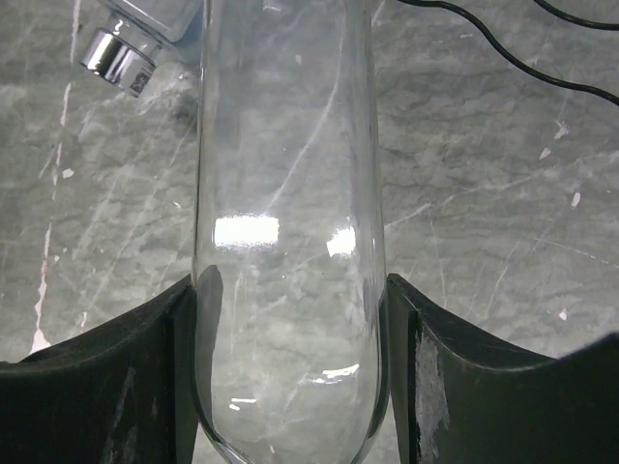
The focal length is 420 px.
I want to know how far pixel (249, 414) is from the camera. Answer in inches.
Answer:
approx. 5.0 inches
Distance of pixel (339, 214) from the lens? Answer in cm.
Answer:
approx. 14.0 centimeters
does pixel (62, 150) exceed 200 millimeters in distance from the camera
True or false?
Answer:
true
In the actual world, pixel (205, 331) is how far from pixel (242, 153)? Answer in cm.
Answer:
approx. 6.0 centimeters
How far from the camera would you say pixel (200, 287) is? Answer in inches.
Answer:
approx. 5.0 inches
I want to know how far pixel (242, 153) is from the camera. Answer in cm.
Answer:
approx. 14.3 centimeters
